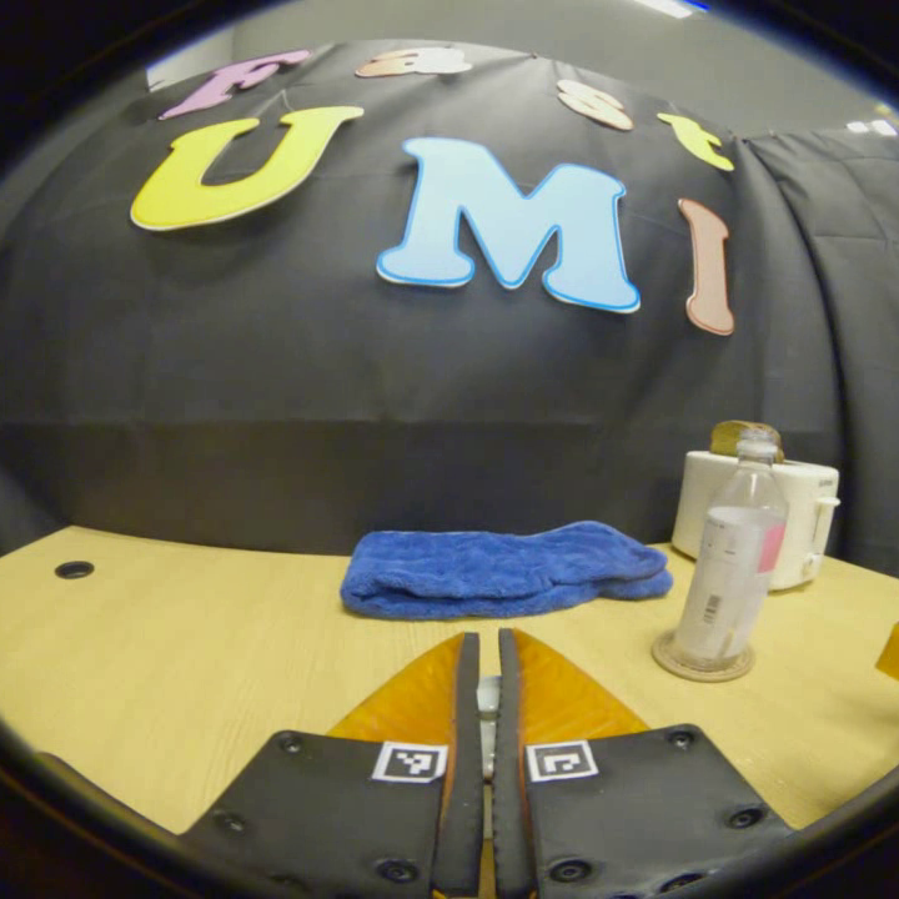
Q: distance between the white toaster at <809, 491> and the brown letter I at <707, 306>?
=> 40.2 cm
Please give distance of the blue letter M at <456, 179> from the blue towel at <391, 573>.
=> 59.0 cm
